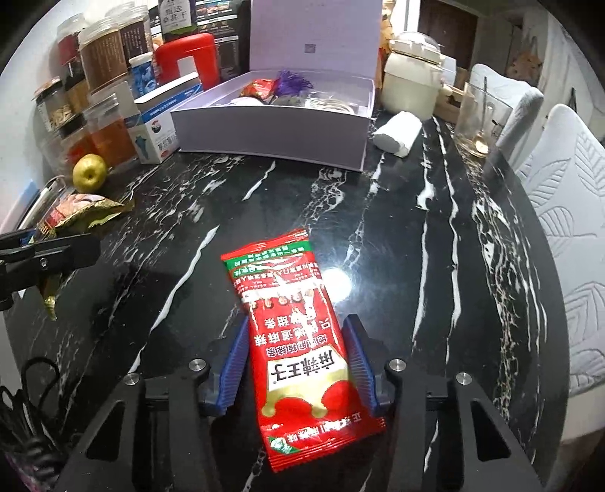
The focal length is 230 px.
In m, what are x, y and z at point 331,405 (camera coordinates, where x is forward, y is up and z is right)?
(0.090, -0.066, 0.015)

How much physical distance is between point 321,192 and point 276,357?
0.14m

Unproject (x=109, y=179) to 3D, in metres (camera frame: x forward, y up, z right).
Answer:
(0.225, 0.106, -0.252)

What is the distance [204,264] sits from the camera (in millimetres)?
150

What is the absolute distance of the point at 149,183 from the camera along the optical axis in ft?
0.69

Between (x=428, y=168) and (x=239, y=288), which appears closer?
(x=239, y=288)

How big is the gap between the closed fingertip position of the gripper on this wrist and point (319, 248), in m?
0.05

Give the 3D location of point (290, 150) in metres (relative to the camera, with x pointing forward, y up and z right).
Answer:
(0.211, 0.106, -0.007)

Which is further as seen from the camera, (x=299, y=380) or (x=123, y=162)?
(x=123, y=162)

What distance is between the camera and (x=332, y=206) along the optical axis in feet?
0.59

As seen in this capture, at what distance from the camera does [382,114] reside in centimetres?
30.8

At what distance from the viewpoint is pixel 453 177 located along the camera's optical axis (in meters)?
0.22

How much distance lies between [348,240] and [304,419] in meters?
0.12

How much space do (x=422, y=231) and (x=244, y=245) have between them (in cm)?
13.8

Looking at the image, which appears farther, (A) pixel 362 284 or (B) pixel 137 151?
(B) pixel 137 151

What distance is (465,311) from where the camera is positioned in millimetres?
127

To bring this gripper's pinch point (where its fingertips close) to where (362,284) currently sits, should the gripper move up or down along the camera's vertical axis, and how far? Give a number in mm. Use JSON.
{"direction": "up", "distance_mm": 20}

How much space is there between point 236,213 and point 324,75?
0.31 meters

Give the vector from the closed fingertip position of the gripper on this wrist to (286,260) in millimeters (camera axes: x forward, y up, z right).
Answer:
(6, 35, -7)

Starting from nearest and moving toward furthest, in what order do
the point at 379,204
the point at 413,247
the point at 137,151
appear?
1. the point at 413,247
2. the point at 379,204
3. the point at 137,151

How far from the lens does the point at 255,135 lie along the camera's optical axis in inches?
8.14

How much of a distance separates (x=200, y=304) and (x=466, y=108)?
424 mm

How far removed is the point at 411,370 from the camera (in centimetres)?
7.1

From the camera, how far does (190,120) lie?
206 mm

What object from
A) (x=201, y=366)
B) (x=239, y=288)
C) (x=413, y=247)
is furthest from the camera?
(x=413, y=247)

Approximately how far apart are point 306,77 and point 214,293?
375 millimetres

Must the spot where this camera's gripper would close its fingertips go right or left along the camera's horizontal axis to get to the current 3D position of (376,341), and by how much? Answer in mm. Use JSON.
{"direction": "right", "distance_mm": 34}
